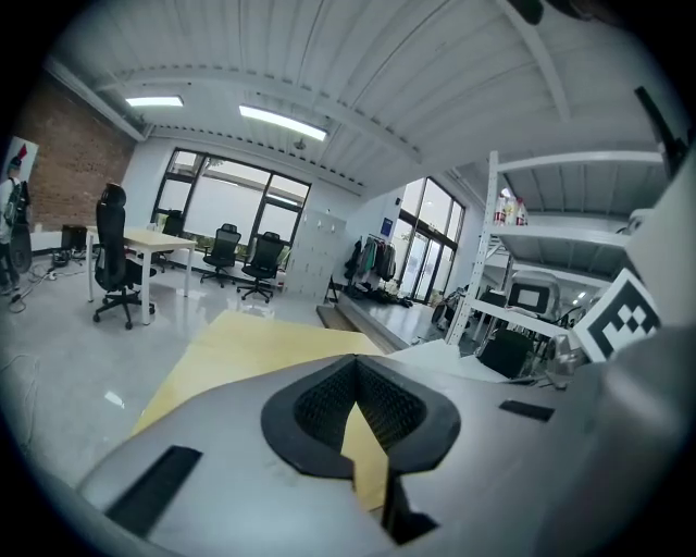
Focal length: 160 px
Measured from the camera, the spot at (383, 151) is 2.24 meters away.
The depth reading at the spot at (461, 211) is 5.59 meters.
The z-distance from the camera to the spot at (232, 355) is 0.32 meters.
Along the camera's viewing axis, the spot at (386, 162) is 2.48 meters out.
